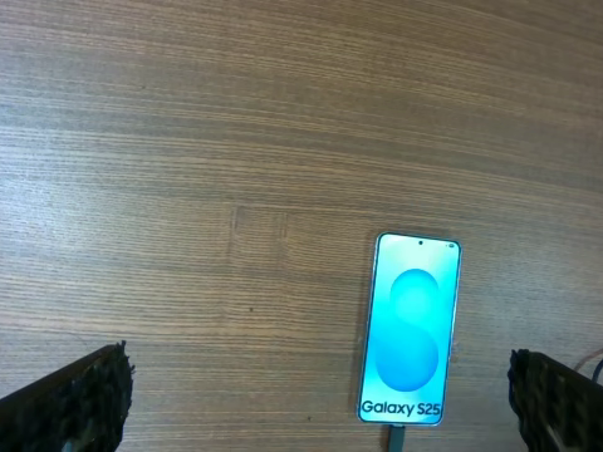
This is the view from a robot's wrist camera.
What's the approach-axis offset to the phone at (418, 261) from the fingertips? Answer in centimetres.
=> 20.2 cm
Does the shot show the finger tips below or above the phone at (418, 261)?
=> below
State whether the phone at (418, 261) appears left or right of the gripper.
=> right
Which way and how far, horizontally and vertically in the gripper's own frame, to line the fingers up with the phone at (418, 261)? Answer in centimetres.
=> 7.0 cm to the right, 9.2 cm down
